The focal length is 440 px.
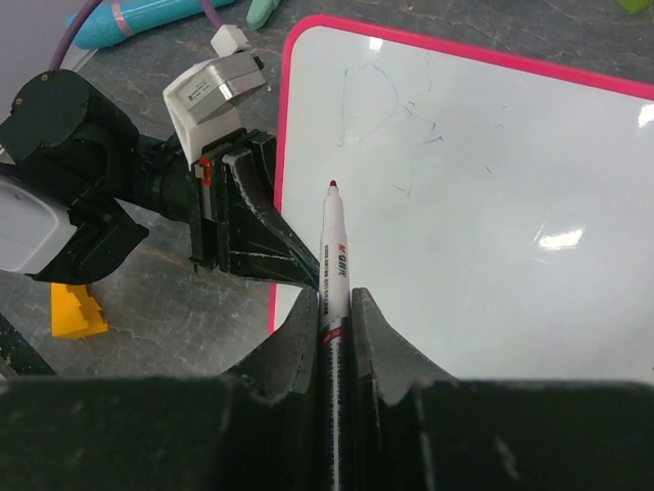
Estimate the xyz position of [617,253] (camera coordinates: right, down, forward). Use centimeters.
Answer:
(15.4, 0.4, 22.6)

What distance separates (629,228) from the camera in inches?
8.58

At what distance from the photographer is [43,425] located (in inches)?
1.30

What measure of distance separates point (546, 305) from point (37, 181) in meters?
0.329

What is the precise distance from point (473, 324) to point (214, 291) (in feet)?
0.882

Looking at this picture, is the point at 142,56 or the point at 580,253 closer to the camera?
the point at 580,253

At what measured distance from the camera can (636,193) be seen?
0.688 feet

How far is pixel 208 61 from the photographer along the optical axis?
0.855 feet

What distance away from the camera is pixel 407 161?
252mm

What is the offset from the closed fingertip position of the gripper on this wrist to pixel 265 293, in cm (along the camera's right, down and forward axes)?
(-6.5, 3.0, 29.3)

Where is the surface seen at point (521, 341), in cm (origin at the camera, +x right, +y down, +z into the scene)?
(12.5, 6.1, 27.7)

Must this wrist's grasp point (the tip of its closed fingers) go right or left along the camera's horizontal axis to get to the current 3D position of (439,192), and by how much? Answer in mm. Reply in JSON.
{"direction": "right", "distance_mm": 61}

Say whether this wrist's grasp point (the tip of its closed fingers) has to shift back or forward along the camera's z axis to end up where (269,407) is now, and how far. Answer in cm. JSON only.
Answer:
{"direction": "back", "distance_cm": 10.3}

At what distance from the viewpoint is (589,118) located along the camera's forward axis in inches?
8.04

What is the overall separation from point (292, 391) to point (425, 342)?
0.837 ft

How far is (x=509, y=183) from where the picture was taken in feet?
0.766

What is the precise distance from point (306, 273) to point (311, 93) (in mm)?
125

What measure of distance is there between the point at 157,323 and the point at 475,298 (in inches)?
12.72

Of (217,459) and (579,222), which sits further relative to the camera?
(579,222)

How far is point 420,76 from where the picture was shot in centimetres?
22.8

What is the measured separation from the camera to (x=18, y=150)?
274 millimetres

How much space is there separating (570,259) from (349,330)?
0.174 metres

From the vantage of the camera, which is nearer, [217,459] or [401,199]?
[217,459]

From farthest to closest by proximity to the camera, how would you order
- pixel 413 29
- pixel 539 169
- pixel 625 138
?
pixel 413 29 > pixel 539 169 > pixel 625 138

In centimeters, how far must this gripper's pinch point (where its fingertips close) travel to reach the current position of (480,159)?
13.2

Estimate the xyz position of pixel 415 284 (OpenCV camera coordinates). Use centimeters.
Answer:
(5.9, 2.6, 29.0)

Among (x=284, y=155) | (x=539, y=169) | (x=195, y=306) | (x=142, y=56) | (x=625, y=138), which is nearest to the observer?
(x=625, y=138)
